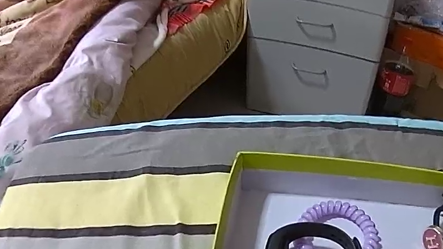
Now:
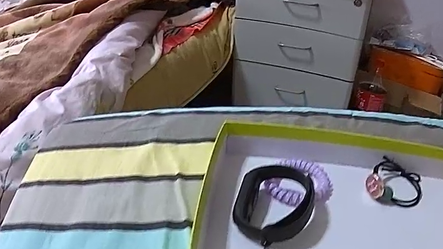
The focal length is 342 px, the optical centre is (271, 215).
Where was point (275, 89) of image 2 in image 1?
[294, 69]
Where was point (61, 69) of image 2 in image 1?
[52, 60]
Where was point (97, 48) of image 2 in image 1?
[90, 35]
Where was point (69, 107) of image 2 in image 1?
[57, 108]
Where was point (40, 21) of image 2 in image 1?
[34, 5]
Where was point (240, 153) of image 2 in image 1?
[260, 190]
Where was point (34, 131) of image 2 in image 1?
[18, 141]
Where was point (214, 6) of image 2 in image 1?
out of view
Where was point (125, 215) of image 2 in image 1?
out of view
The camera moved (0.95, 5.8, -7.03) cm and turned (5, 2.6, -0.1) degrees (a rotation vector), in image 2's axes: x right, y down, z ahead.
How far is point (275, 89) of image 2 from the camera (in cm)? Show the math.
In image 1: (294, 69)
Lens distortion: too large to triangulate
Depth ≈ 103.7 cm
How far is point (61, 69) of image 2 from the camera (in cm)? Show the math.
In image 1: (52, 60)
Lens distortion: too large to triangulate
Depth ≈ 53.3 cm
